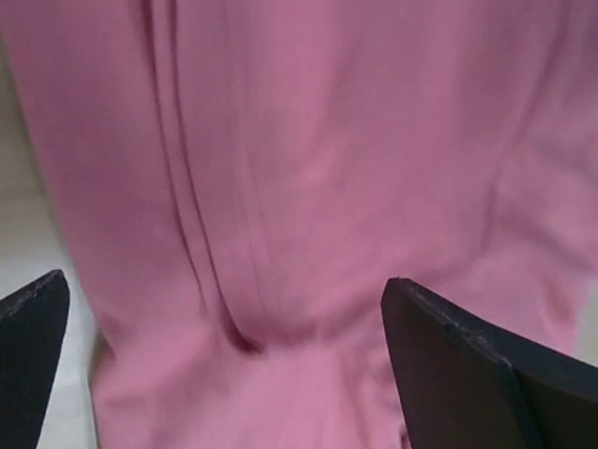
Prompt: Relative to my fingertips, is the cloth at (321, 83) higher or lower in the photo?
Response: higher

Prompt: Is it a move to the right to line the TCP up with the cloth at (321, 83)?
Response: yes

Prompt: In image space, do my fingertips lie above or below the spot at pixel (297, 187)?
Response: below

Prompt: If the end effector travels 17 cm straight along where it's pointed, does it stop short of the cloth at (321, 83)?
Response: no

